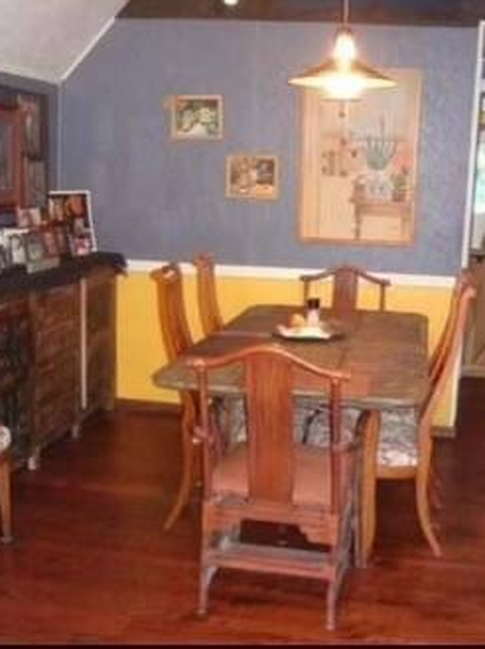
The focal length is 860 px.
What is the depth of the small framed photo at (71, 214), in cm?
485.2
